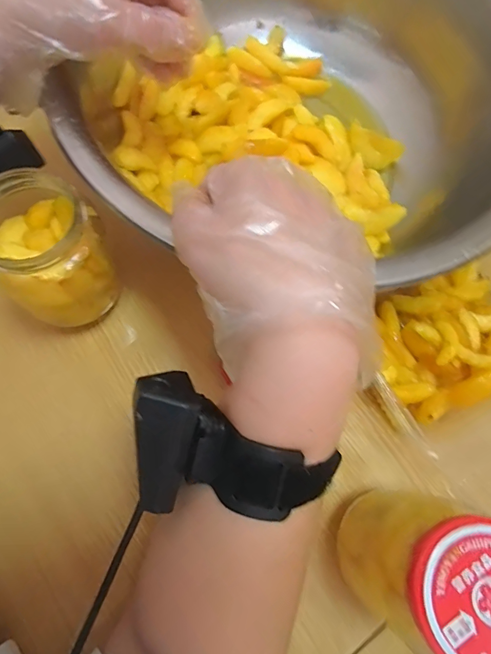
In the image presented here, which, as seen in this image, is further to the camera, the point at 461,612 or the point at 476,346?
the point at 476,346

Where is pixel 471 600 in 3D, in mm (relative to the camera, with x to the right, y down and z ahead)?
(104, 129, 199)

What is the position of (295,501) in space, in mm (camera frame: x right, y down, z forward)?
(22, 82, 191)

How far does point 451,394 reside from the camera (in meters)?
0.32

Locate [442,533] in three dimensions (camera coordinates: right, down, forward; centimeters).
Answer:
(9.5, 10.2, 20.8)

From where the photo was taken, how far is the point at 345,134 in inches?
15.62

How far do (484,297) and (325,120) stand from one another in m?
0.21

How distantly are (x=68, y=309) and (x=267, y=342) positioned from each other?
0.17m

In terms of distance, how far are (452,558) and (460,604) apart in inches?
0.76

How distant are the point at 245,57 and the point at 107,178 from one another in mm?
232

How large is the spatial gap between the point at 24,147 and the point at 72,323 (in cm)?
13.0

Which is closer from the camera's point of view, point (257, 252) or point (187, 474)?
point (257, 252)

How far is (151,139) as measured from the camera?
1.187 feet

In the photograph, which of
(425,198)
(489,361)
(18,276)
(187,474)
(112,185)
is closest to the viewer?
(187,474)

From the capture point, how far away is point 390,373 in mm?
326

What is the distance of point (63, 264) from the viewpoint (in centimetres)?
24.5

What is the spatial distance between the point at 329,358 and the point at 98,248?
0.570ft

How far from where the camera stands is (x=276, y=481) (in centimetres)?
18.3

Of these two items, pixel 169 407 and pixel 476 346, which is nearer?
pixel 169 407

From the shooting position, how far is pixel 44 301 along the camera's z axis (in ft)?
0.85

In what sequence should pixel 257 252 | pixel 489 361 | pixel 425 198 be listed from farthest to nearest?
pixel 425 198, pixel 489 361, pixel 257 252

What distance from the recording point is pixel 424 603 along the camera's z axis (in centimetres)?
19.7

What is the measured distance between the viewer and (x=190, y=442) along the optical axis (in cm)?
19.5
